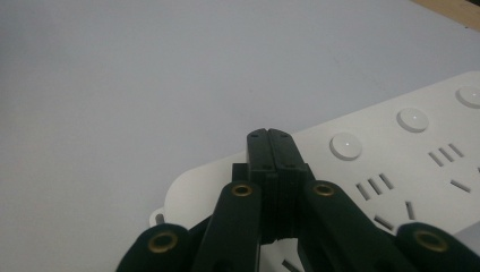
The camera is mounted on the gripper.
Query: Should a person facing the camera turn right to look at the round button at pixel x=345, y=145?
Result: no
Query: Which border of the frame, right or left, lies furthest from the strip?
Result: left
